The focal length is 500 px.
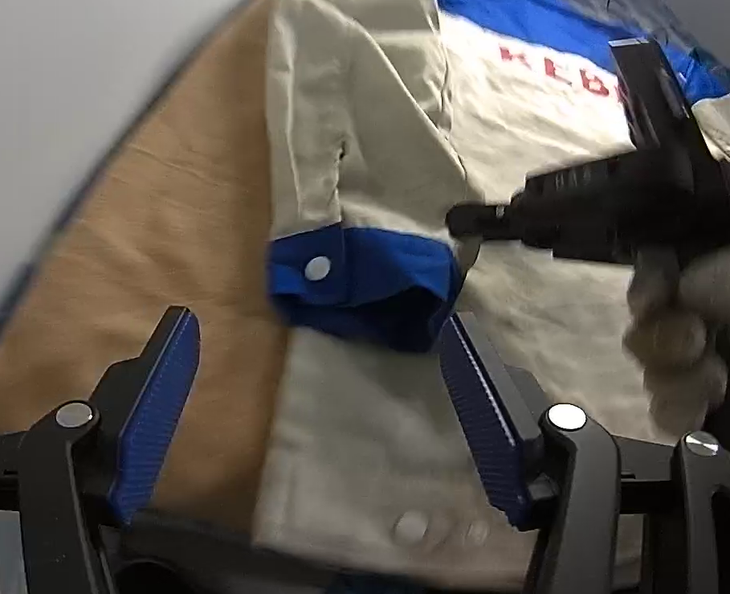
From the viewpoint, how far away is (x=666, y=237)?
16.5 centimetres

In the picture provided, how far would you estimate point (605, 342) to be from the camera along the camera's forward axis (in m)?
0.317

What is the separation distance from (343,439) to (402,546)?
0.201ft

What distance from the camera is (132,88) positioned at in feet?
1.007

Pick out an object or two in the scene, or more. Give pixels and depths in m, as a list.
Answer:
- tan mat (153, 232): 0.266 m
- blue cuff (362, 276): 0.246 m
- beige work jacket (539, 136): 0.433 m

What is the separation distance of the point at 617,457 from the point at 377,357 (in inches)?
7.68

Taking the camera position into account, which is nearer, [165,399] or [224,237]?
[165,399]

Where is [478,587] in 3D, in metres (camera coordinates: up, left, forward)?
(-0.150, -0.059, 0.219)

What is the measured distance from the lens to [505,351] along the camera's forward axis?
29.3 centimetres

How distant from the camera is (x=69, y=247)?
0.243 meters

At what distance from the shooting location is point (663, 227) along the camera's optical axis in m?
0.162

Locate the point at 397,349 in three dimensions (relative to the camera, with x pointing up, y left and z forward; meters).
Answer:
(-0.028, -0.018, 0.266)

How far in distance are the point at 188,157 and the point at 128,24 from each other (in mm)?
100

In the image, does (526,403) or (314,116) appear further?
(314,116)

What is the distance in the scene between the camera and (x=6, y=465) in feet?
0.211

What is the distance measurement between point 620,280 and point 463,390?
30.5 centimetres

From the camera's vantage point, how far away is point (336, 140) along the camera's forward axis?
30.9 cm

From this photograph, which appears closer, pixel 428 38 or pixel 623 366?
pixel 623 366
